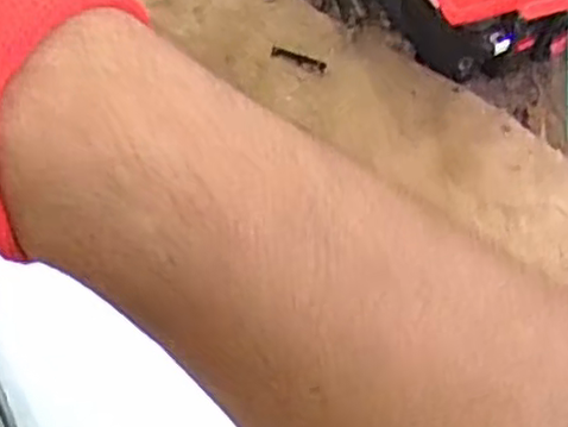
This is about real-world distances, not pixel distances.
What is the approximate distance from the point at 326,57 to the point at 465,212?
263 millimetres

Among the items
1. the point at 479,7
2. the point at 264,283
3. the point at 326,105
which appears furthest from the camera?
the point at 326,105

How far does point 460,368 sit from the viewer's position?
16.2 cm

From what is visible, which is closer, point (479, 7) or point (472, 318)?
point (472, 318)

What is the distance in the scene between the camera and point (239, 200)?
15.7 centimetres

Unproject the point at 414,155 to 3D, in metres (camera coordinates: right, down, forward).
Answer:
(0.142, -0.061, 0.876)

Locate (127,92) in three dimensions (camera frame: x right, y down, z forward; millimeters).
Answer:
(-30, -23, 154)

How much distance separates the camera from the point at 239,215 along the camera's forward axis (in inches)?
6.16

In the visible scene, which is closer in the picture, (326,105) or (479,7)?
(479,7)

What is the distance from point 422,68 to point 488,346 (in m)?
0.821

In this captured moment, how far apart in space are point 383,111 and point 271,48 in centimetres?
16.9

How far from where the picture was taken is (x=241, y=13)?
1.021 metres

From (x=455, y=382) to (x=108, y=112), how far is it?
88 millimetres

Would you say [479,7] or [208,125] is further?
[479,7]

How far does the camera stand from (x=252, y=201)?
158 mm

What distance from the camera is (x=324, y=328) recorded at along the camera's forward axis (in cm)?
15.8

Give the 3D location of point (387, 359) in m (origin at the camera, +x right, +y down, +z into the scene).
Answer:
(0.021, 0.030, 0.160)

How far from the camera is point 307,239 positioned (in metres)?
0.161

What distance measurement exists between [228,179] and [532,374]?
77 millimetres

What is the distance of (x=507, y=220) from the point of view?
0.841 meters

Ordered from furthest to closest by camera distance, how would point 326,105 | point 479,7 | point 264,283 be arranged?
point 326,105
point 479,7
point 264,283

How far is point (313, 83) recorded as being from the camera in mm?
942
